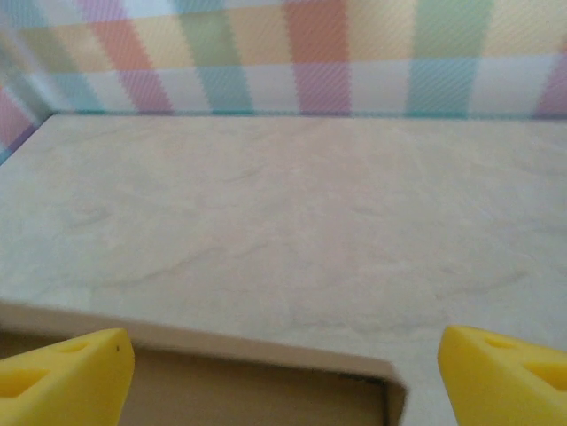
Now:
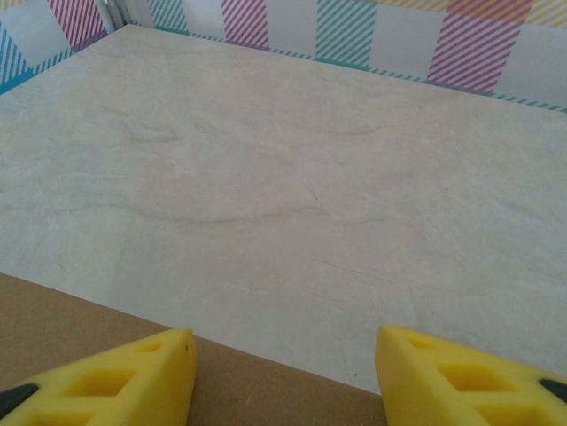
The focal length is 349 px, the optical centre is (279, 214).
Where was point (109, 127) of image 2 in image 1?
[51, 218]
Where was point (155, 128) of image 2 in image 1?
[88, 210]
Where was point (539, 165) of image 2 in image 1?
[380, 170]
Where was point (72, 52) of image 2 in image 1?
[7, 155]
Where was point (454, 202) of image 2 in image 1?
[318, 217]
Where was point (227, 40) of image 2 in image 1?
[137, 112]
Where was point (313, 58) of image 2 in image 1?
[209, 112]
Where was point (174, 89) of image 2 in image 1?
[98, 170]
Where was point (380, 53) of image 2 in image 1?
[258, 99]
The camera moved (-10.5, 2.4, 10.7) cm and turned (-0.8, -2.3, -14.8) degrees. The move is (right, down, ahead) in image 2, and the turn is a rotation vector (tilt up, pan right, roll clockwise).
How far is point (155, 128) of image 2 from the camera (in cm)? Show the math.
In image 1: (88, 210)
Lens distortion: small
Without the rotation = (88, 210) rotated by (0.8, 2.3, 14.8) degrees = (113, 159)
Disparity in x = 113 − 155 = -42 px
Pixels from centre = 113 − 279 = -166 px
Depth = (focal length × move right − pixels from centre × move ahead) ÷ disparity = (349 × (-10.5) − (-166) × 10.7) ÷ (-42) = (-3664.5 − (-1776.2)) ÷ (-42) = -1888.3 ÷ (-42) = 45.0 cm
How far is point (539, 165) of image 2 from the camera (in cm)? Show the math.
In image 1: (380, 170)
Lens distortion: small
Without the rotation = (380, 170) rotated by (0.8, 2.3, 14.8) degrees = (404, 194)
Disparity in x = 404 − 539 = -135 px
Pixels from centre = 404 − 279 = 125 px
Depth = (focal length × move right − pixels from centre × move ahead) ÷ disparity = (349 × (-10.5) − 125 × 10.7) ÷ (-135) = (-3664.5 − 1337.5) ÷ (-135) = -5002 ÷ (-135) = 37.1 cm
